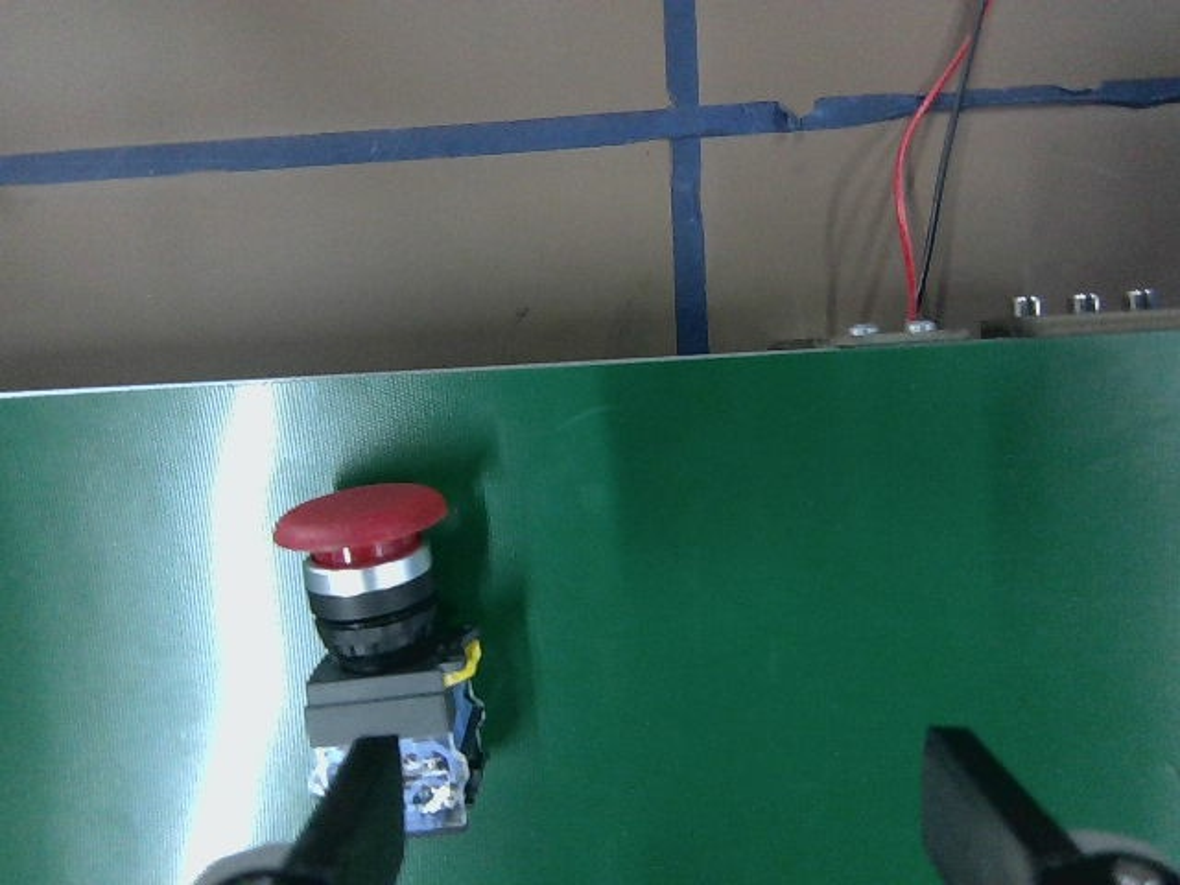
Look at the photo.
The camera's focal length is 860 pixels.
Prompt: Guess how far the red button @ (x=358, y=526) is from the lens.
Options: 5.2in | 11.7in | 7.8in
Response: 7.8in

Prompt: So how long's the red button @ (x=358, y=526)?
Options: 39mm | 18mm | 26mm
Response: 39mm

